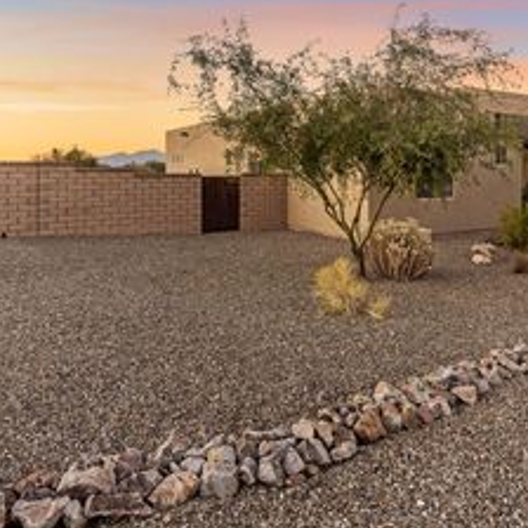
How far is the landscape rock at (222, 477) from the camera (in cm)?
277.7
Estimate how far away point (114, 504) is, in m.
2.56
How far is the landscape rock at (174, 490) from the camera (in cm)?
269.9
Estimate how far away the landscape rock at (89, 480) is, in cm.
267.0
